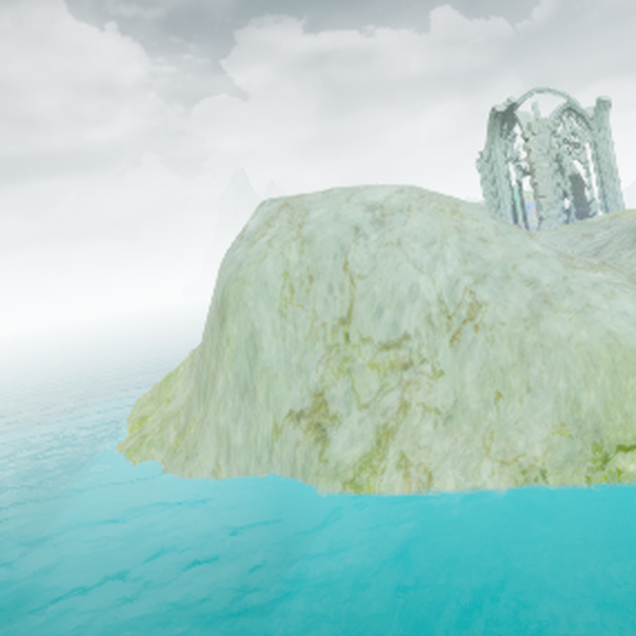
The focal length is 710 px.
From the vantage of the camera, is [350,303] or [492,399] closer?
[492,399]

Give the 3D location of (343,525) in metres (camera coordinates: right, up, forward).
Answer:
(0.69, -5.08, 17.94)

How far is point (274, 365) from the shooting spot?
22.5 m

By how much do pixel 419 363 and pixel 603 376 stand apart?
16.7 ft

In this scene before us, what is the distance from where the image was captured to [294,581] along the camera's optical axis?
58.1 feet

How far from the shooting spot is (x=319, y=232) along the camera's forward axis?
77.2 feet

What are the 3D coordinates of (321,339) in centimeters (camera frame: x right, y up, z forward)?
(17, -62, 2220)

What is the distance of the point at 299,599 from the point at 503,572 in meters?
4.93

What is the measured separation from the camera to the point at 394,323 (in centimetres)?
2104

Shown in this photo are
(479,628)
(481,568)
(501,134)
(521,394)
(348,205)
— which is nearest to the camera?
(479,628)

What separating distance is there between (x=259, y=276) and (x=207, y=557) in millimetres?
8678

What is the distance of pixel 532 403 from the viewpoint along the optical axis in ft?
58.1

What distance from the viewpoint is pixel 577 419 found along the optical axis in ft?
56.0

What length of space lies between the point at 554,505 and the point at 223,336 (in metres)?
12.3

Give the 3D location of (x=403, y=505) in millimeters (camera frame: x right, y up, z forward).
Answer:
(2149, -4559, 17689)

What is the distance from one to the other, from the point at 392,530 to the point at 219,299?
11.4m

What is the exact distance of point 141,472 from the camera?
1050 inches

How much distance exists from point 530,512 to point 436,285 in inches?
281

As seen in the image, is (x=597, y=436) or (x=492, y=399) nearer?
(x=597, y=436)

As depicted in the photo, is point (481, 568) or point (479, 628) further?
point (481, 568)

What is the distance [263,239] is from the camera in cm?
2518

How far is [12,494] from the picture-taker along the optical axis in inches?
1426

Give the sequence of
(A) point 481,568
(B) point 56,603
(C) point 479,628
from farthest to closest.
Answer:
(B) point 56,603 > (A) point 481,568 > (C) point 479,628
